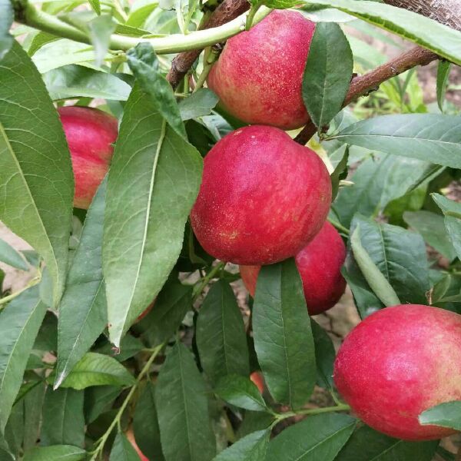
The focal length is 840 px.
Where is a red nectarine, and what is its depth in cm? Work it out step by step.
Position in the image: (260, 197)
Edges: (210, 254), (304, 147)
Size in the image = √((304 - 210)² + (254 - 147)²) = 142 px
Physical size ≈ 6.7 cm
Depth = focal length · physical size / size in the image = 840 · 6.7 / 142 = 39.6 cm
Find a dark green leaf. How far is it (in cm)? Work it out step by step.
Position in the image: (149, 205)
Edges: (119, 343), (151, 99)
Size in the image = √((151 - 119)² + (343 - 99)²) = 246 px
Physical size ≈ 10.6 cm
Depth = focal length · physical size / size in the image = 840 · 10.6 / 246 = 36.2 cm
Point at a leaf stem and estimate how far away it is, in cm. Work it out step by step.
Position in the image: (125, 404)
Edges: (91, 459), (160, 344)
Size in the image = √((160 - 91)² + (459 - 344)²) = 134 px
Physical size ≈ 7.9 cm
Depth = focal length · physical size / size in the image = 840 · 7.9 / 134 = 49.5 cm
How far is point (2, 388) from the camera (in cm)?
42.8
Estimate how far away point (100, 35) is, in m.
0.290
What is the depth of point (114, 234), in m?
0.357
